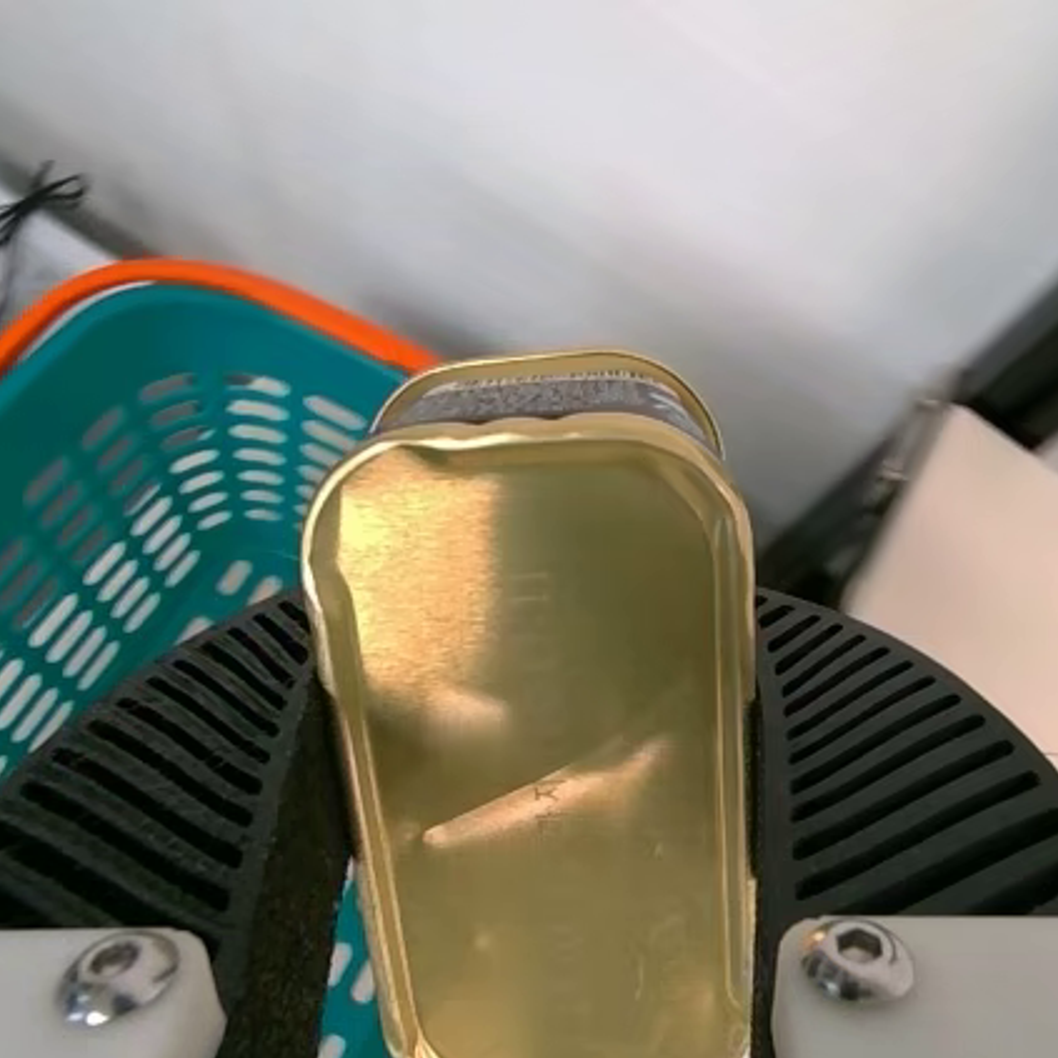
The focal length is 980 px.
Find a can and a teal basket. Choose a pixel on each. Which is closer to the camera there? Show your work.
Can: at (549, 776), depth: about 11.1 cm
Teal basket: at (123, 428), depth: about 39.1 cm
Depths: 11.1 < 39.1
Answer: can
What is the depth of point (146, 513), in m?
0.438
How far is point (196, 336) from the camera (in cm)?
38.5
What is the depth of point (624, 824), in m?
0.113
